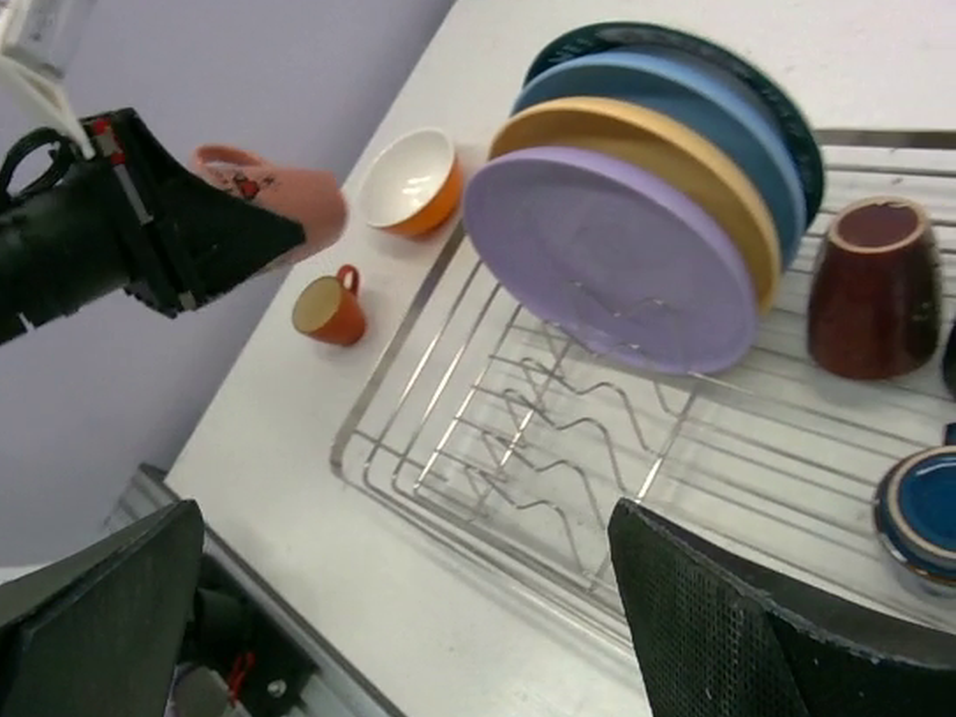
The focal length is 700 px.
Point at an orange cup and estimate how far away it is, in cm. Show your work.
Position in the image: (328, 314)
Edges: (293, 313), (359, 303)
Size in the image = sqrt((359 - 293)^2 + (313 - 303)^2) = 67 px
Actual size ≈ 7.0 cm
Depth = focal length * actual size / size in the image = 700 * 7.0 / 67 = 73.1 cm
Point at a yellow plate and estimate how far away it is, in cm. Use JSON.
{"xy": [625, 131], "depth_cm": 35.3}
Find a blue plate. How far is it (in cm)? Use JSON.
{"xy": [664, 85], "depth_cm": 34.7}
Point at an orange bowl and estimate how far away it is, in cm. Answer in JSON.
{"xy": [414, 182], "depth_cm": 72.2}
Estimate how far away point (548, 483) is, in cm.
51.7
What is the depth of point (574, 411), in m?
0.528
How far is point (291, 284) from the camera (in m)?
0.821
